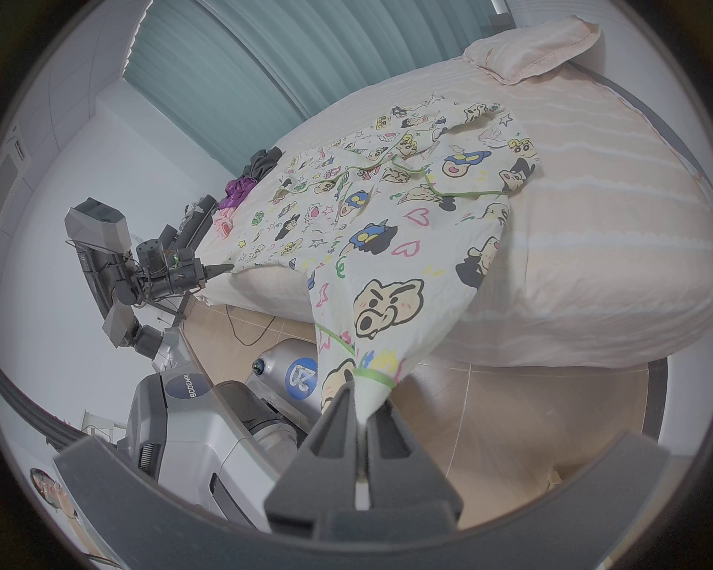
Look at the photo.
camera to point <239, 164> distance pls about 198.8 cm
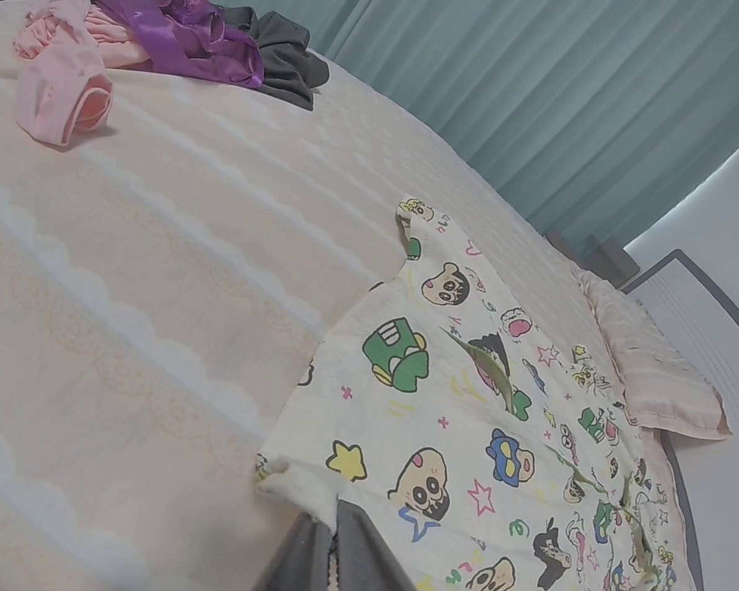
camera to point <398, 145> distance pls about 65.3 cm
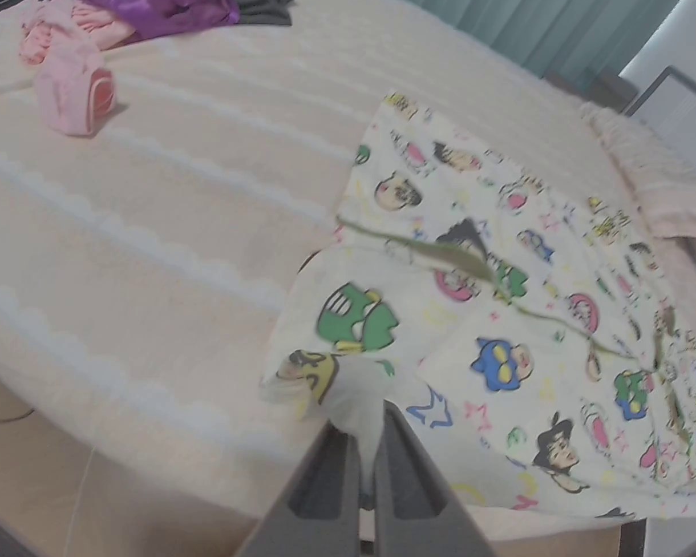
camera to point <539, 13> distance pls about 90.7 cm
